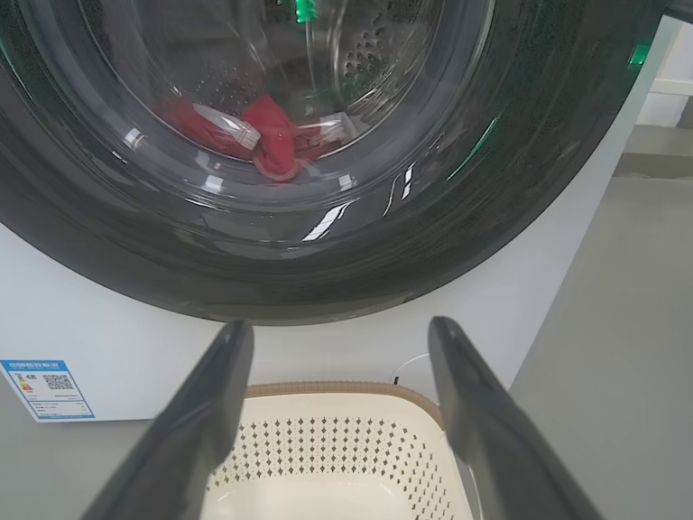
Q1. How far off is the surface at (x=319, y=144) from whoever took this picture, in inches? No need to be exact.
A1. About 17 inches.

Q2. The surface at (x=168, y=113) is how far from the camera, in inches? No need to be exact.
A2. About 16 inches.

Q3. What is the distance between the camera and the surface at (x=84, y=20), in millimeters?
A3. About 339 millimeters.

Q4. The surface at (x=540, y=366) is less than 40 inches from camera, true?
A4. Yes.

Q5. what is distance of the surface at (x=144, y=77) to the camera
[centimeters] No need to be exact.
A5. About 39 centimeters.

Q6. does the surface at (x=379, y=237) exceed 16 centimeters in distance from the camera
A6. Yes.

